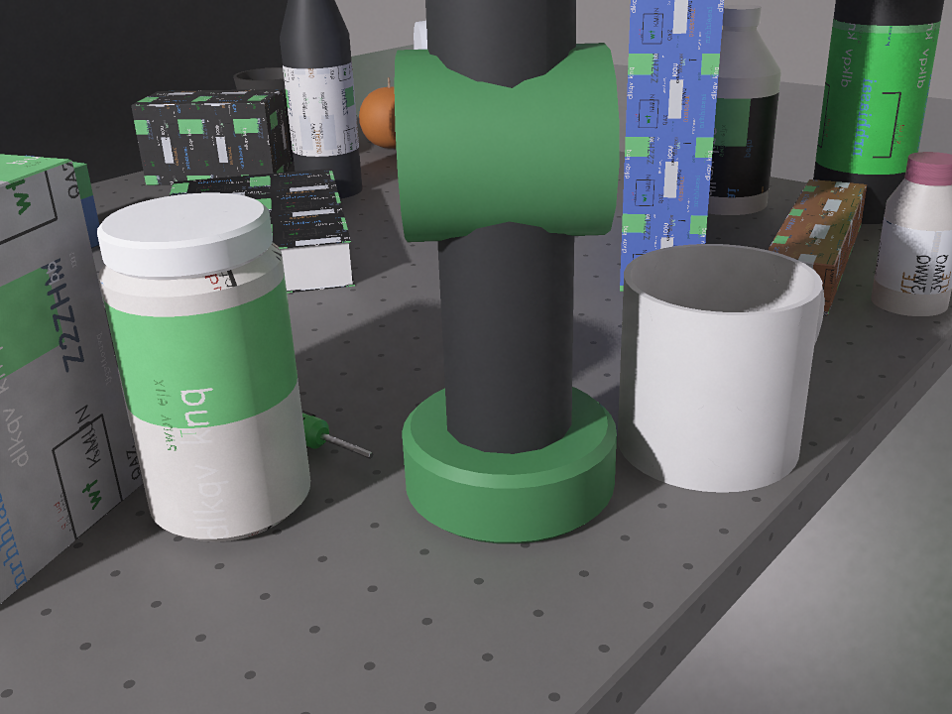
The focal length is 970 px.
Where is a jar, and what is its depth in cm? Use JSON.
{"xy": [206, 362], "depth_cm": 37.7}
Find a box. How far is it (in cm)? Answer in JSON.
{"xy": [823, 230], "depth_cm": 65.5}
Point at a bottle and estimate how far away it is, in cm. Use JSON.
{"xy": [743, 116], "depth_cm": 76.2}
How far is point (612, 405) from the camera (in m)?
0.52
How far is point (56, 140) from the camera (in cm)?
100.8
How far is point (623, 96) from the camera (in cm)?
497.3
